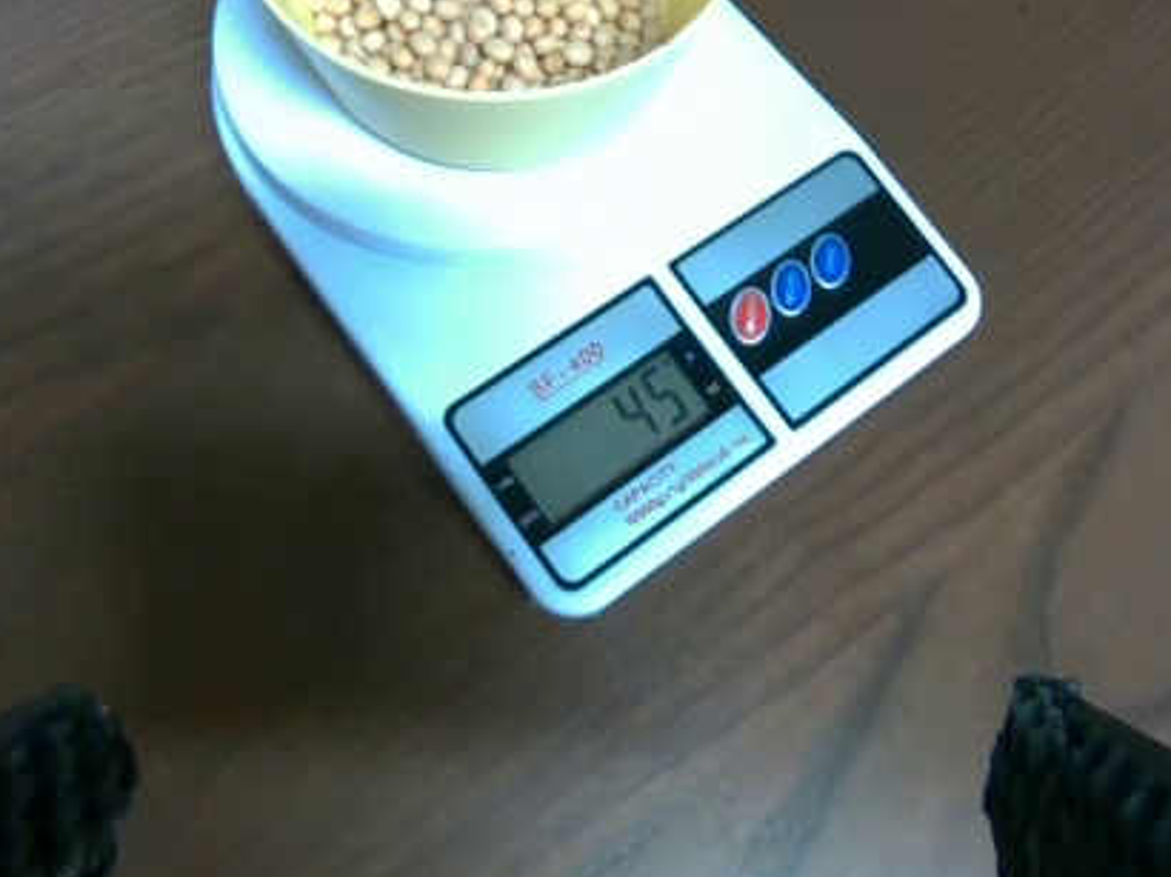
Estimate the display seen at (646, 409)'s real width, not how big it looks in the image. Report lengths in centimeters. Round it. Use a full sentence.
The span of the display seen at (646, 409) from edge to edge is 2 cm.
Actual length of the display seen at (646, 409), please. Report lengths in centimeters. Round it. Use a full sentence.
The span of the display seen at (646, 409) along its longest direction is 5 cm.
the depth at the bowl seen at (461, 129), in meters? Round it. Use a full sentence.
The camera sees the bowl seen at (461, 129) at a depth of 0.21 m.
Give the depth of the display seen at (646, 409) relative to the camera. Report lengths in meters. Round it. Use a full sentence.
From the viewpoint of this photo, the display seen at (646, 409) is 0.24 m away.
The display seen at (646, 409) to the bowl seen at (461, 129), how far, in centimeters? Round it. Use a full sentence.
The actual distance between the display seen at (646, 409) and the bowl seen at (461, 129) is close to 8 cm.
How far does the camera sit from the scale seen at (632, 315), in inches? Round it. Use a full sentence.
The z-distance from the camera to the scale seen at (632, 315) is 10 in.
